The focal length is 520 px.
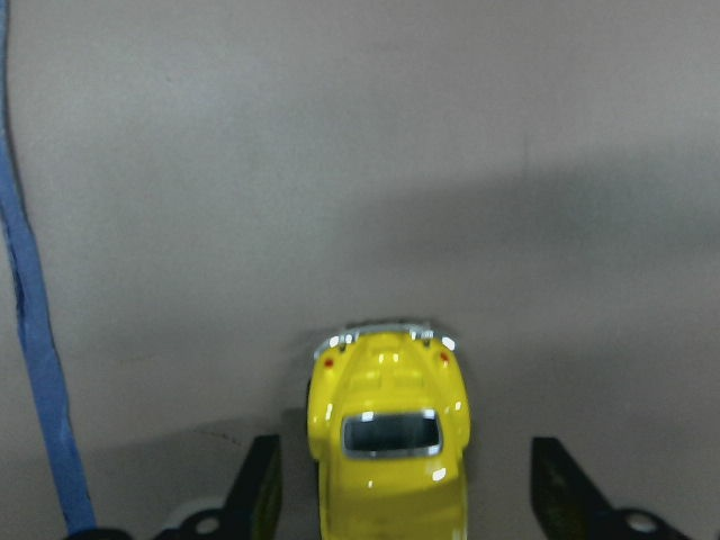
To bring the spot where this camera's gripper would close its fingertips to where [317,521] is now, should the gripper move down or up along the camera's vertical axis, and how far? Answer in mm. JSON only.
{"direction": "down", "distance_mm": 28}

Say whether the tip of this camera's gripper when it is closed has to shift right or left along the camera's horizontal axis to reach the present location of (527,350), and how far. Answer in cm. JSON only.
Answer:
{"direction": "right", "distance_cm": 4.2}

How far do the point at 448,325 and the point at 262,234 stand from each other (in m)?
0.07

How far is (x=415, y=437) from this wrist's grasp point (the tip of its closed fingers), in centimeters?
2.9

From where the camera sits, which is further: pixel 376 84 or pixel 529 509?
pixel 529 509

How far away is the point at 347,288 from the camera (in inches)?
6.59

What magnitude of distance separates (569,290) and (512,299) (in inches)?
0.74

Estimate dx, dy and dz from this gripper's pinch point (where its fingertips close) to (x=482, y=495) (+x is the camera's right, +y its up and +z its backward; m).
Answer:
(0.028, -0.019, -0.018)

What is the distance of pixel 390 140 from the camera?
0.528ft

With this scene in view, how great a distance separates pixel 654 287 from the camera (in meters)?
0.17

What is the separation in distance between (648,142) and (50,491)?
0.23 meters

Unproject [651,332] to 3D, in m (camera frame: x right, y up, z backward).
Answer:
(0.095, -0.020, -0.172)

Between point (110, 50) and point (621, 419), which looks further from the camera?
point (621, 419)

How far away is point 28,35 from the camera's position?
154mm

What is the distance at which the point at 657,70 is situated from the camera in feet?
0.52

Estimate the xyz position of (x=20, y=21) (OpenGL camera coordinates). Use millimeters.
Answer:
(-101, 74, -154)

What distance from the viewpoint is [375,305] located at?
16.8cm

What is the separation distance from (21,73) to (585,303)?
7.43 inches

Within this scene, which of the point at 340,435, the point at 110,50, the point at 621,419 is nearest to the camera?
the point at 340,435

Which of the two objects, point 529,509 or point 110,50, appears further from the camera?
point 529,509

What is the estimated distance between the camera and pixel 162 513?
177 mm

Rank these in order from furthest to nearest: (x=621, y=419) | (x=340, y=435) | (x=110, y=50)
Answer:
(x=621, y=419), (x=110, y=50), (x=340, y=435)

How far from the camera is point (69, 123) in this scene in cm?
15.8

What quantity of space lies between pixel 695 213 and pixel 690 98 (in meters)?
0.04

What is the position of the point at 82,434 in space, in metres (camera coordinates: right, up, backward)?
(-0.093, -0.054, -0.173)

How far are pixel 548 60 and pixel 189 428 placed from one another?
16.3cm

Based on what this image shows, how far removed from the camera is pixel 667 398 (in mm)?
175
